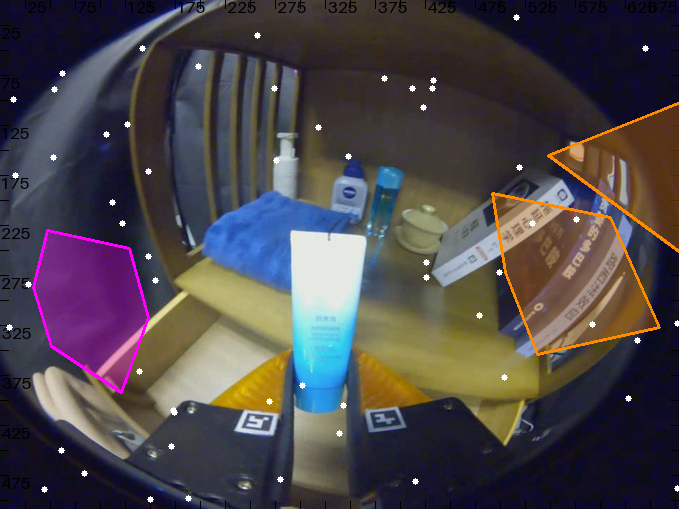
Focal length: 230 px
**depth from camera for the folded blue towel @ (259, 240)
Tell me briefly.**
The depth is 9.6 in.

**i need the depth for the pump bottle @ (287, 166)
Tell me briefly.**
I'd say 13.9 in.

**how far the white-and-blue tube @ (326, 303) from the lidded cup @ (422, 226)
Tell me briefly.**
Close to 10.4 in.

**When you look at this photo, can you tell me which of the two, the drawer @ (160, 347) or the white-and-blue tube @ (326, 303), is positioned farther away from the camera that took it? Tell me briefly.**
That would be the drawer.

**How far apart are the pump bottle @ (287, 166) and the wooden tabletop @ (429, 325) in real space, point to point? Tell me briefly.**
Approximately 13.5 in.

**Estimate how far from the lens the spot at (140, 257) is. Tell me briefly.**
19.2 in or so.

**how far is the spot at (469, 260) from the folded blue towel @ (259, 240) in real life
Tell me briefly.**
Straight line: 10.1 in.

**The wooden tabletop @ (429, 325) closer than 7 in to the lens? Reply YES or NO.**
NO.

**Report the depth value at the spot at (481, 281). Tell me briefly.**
Approximately 12.9 in.

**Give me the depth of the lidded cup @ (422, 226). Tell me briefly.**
Looks like 12.7 in.

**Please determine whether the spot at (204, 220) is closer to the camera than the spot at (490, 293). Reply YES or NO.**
NO.

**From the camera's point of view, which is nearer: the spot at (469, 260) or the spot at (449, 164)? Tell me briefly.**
Going with the spot at (469, 260).

